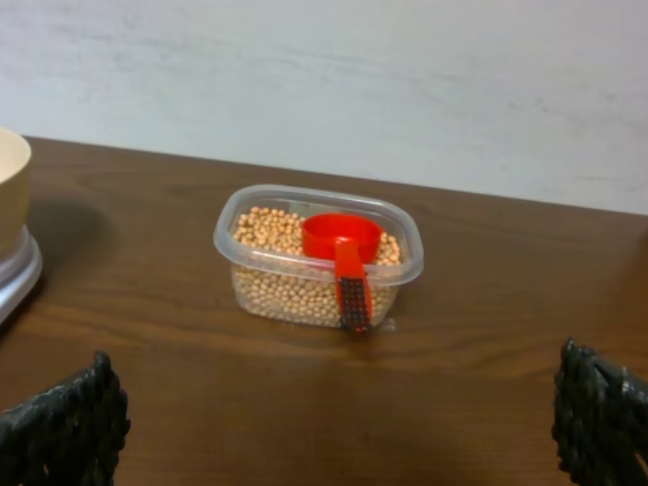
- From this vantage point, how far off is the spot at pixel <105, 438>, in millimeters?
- The camera is 91mm from the spot at pixel <105, 438>.
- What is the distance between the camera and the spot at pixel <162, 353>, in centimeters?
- Estimated at 31.0cm.
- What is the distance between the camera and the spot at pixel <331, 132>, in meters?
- Estimated at 0.589m.
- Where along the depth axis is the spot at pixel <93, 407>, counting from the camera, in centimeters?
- 8.7cm from the camera.
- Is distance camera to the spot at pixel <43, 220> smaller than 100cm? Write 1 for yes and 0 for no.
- 1
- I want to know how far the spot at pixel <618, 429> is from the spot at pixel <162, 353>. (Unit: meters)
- Around 0.293m.
